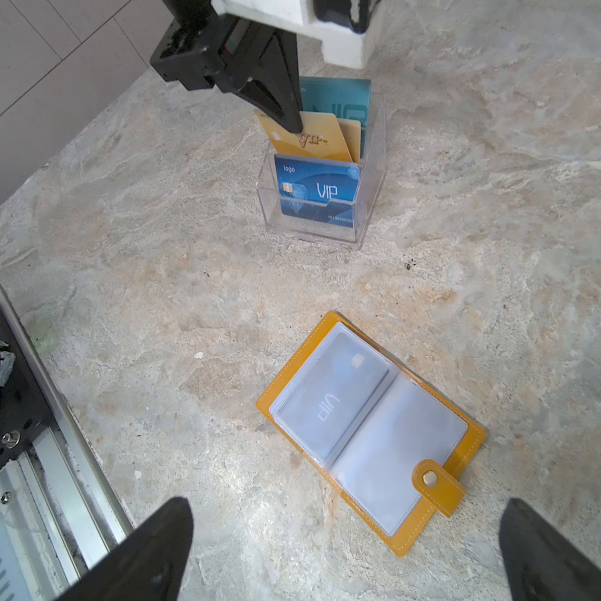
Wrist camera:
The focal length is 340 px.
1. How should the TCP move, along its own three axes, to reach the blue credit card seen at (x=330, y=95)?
0.3 centimetres left; 12.5 centimetres up; 31.0 centimetres forward
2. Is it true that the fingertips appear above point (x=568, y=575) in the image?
yes
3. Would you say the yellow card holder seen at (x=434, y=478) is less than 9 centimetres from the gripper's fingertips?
no
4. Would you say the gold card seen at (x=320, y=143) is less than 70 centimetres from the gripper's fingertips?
yes
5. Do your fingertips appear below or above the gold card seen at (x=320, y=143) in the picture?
below
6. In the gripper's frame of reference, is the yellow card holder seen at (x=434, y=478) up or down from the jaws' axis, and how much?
10.5 centimetres down
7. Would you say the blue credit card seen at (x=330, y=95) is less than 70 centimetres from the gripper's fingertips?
yes
